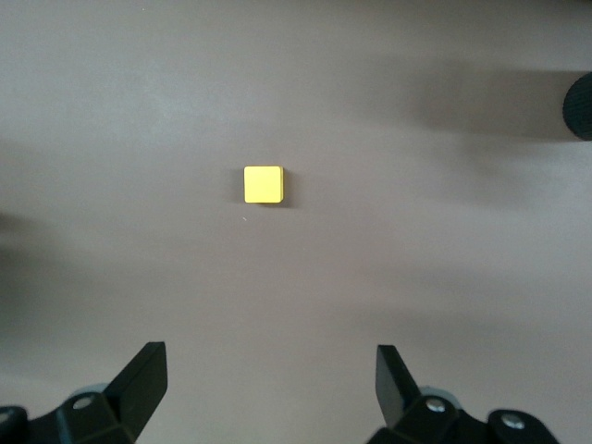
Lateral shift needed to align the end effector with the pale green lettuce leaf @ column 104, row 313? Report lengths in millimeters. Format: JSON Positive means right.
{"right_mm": null}
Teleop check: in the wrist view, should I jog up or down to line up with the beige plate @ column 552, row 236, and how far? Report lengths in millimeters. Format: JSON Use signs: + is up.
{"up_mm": null}
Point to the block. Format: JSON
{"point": [263, 185]}
